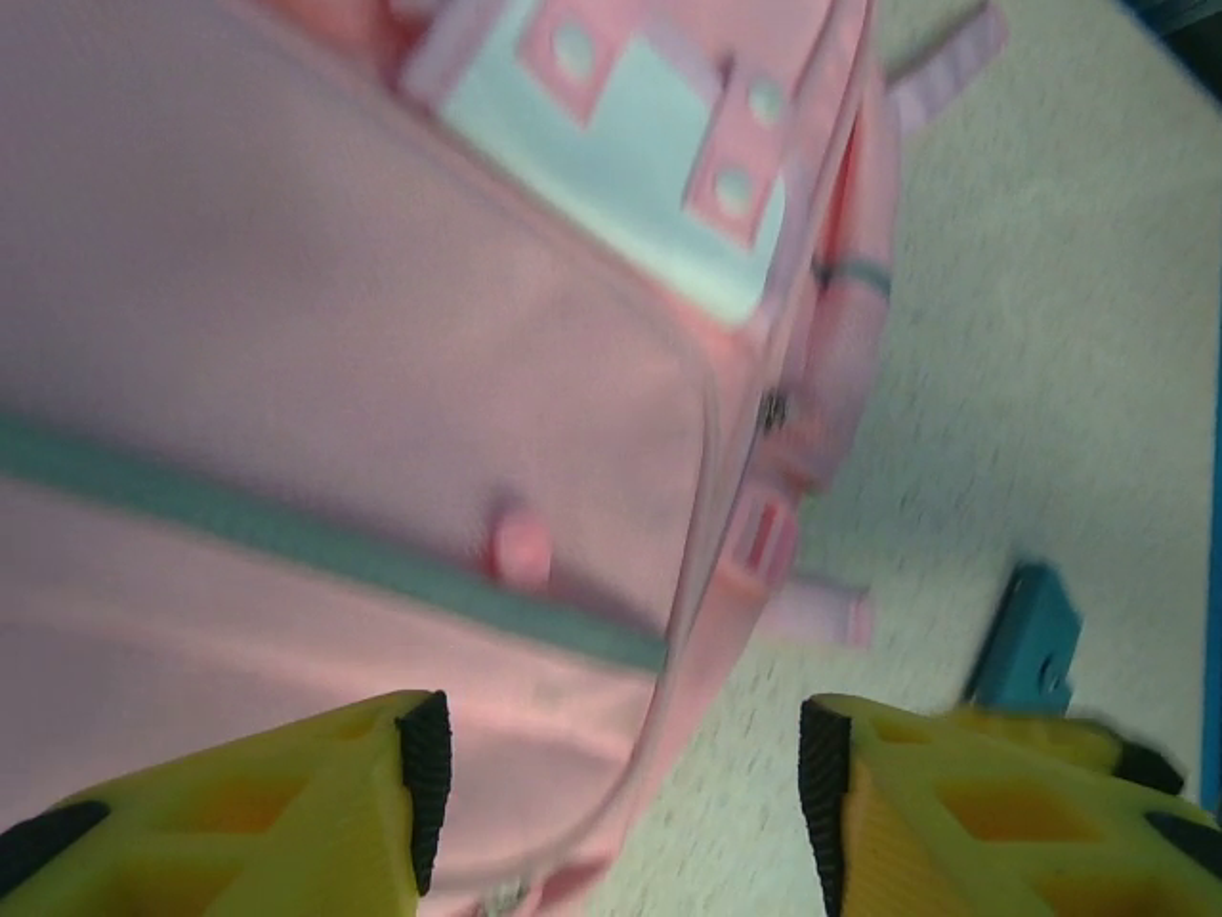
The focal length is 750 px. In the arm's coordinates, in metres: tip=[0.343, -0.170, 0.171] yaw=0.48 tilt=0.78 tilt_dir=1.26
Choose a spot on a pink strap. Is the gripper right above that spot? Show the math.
Pink strap: at (930, 85)
Spot straight below the gripper: (443, 648)
Gap right in the picture ≈ 0.306 m
Gap up in the picture ≈ 0.249 m
Picture right, in the arm's axes = (cos(yaw), sin(yaw)) = (cos(0.48), sin(0.48)) = (0.887, 0.462)
Picture up, in the arm's axes = (-sin(yaw), cos(yaw)) = (-0.462, 0.887)
Move = gap right × picture right + gap up × picture up = 0.306 × (0.887, 0.462) + 0.249 × (-0.462, 0.887) = (0.156, 0.362) m
New position = tip + move = (0.343, -0.170) + (0.156, 0.362) = (0.499, 0.192) m
Length of the move = √(0.156² + 0.362²) = 0.394 m
Lined up (within 0.02 m)? 0.394 ≥ 0.02, so no
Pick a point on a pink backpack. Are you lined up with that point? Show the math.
Pink backpack: at (440, 333)
Spot straight below the gripper: (443, 648)
Gap right in the picture ≈ 0.001 m
Gap up in the picture ≈ 0.063 m
Picture right, in the arm's axes = (cos(yaw), sin(yaw)) = (cos(0.48), sin(0.48)) = (0.887, 0.462)
Picture up, in the arm's axes = (-sin(yaw), cos(yaw)) = (-0.462, 0.887)
Move = gap right × picture right + gap up × picture up = 0.001 × (0.887, 0.462) + 0.063 × (-0.462, 0.887) = (-0.028, 0.056) m
New position = tip + move = (0.343, -0.170) + (-0.028, 0.056) = (0.315, -0.114) m
Length of the move = √((-0.028)² + 0.056²) = 0.063 m
Lined up (within 0.02 m)? 0.063 ≥ 0.02, so no
